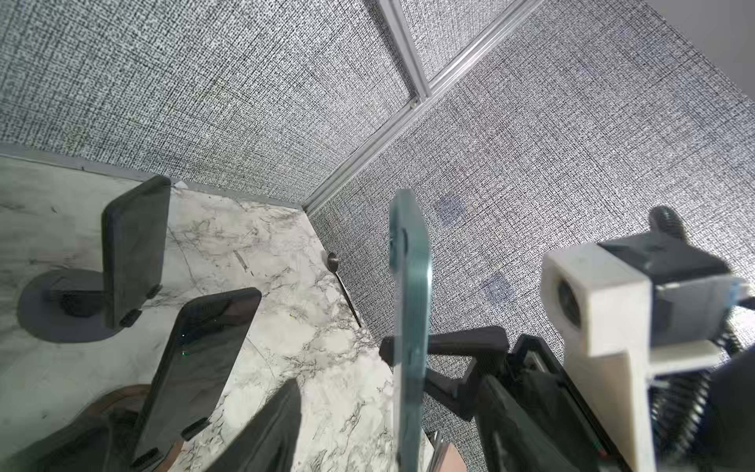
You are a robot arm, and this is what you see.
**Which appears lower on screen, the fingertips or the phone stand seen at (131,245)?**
the fingertips

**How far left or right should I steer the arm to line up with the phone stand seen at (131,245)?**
22.3 cm to the left

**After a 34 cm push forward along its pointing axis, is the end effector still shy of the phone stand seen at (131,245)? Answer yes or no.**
no

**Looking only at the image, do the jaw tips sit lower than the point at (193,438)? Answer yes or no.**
no

